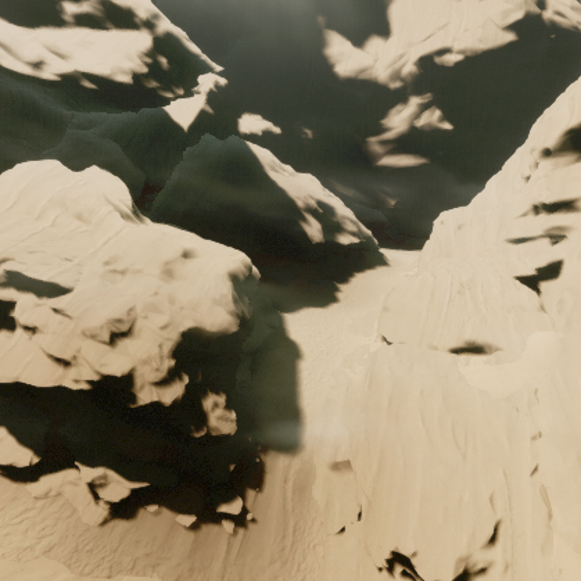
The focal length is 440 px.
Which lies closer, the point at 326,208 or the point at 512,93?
the point at 326,208

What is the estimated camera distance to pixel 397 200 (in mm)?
68735

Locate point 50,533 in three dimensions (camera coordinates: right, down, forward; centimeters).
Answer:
(-805, 826, 1579)

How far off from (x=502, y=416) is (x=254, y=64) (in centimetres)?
6679

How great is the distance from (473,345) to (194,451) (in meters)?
15.0

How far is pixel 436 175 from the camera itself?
69729 mm

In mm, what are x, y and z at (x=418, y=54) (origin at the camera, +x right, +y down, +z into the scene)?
(18912, -34503, 64146)

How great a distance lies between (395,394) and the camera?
21.6 metres

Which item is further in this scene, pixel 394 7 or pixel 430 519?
pixel 394 7

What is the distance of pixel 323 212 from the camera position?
1743 inches

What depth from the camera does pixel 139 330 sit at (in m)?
19.6

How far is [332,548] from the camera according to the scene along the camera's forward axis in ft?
58.8

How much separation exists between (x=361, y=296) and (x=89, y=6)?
30.4 m

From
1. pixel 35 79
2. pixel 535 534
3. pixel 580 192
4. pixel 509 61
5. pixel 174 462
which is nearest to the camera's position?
pixel 535 534

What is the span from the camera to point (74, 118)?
1612 inches

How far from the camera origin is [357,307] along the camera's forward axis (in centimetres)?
3567

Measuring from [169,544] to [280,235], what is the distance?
27806 mm

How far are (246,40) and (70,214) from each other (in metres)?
59.6

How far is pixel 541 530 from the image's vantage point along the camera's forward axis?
14.6 m

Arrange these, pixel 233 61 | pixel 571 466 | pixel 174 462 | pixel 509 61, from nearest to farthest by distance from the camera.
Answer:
pixel 571 466 < pixel 174 462 < pixel 509 61 < pixel 233 61

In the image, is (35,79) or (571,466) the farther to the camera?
(35,79)

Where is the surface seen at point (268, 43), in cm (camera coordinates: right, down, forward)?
(-315, -3878, 7126)

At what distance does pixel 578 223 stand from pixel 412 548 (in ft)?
79.8
